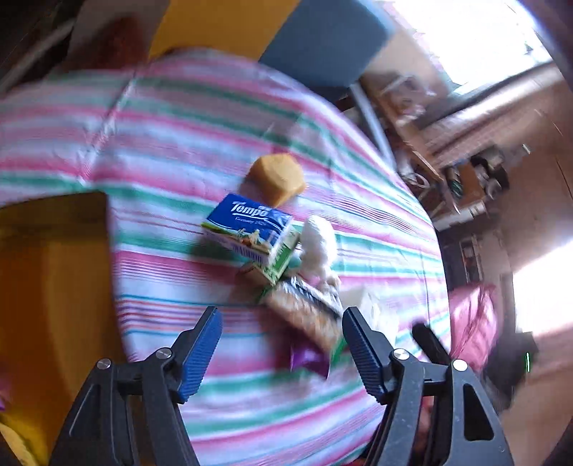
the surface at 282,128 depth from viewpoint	28.2 cm
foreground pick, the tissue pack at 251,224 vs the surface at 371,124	The tissue pack at 251,224
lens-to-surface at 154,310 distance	16.2 cm
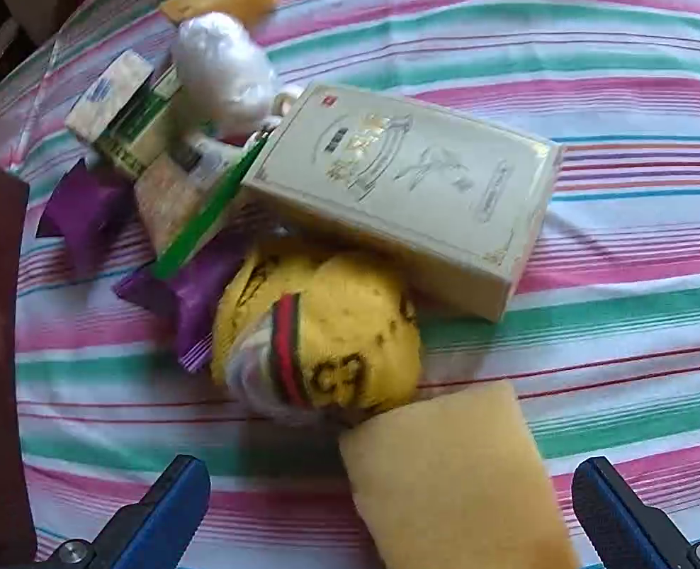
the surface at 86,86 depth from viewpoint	29.1 cm
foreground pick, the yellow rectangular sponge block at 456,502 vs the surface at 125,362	The yellow rectangular sponge block at 456,502
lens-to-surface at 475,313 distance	15.1 cm
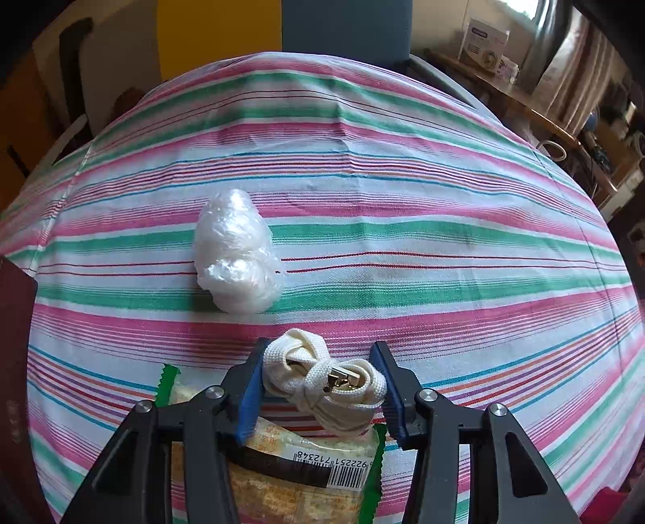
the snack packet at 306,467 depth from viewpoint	7.1 cm
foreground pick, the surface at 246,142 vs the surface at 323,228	The surface at 323,228
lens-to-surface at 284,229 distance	14.8 cm
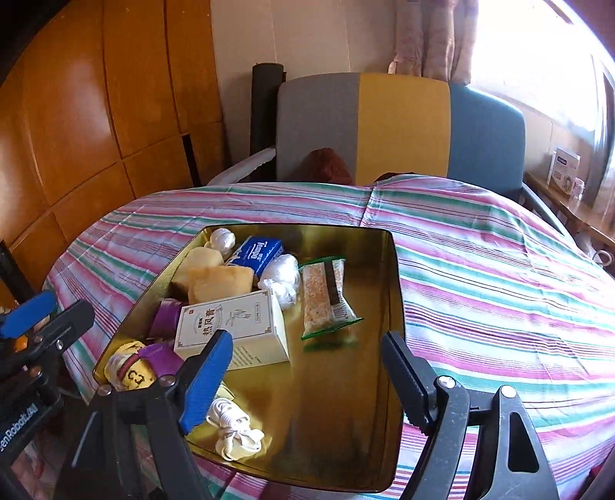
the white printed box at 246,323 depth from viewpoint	18.1 cm
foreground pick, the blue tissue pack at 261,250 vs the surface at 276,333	The surface at 276,333
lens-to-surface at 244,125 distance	119.8 cm
